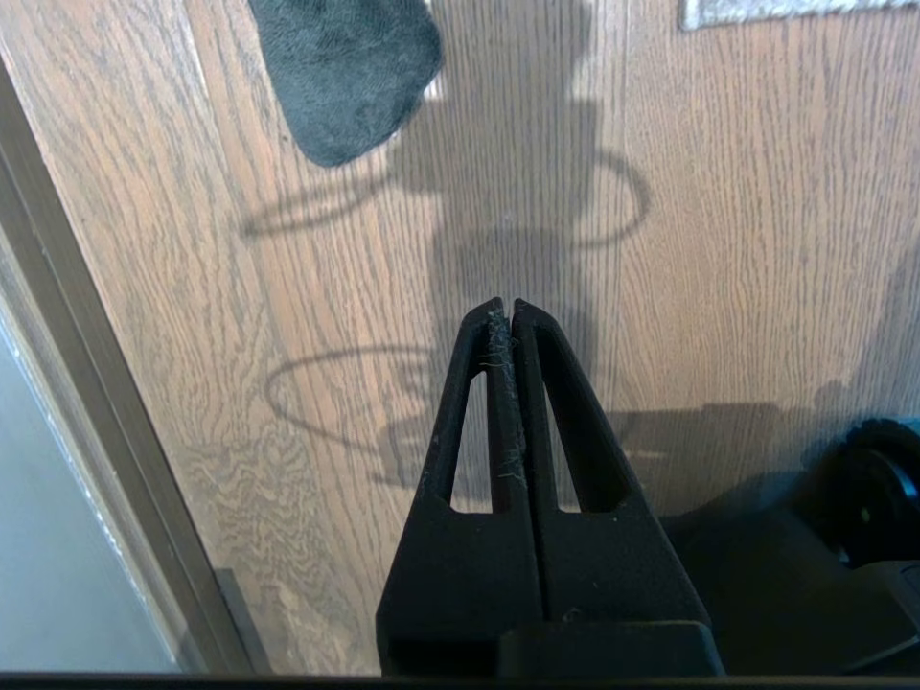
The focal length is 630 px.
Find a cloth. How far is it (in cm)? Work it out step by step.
Location: (346, 73)
Edge pixels: (272, 88), (440, 42)
Apparent span = sqrt((440 - 272)^2 + (88 - 42)^2) = 174 px
True span: about 10.0 cm
Distance from the camera = focal length * true span / apparent span = 630 * 10.0 / 174 = 36.2 cm
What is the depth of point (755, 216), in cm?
41.8
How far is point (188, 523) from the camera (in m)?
0.543
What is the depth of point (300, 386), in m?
0.482
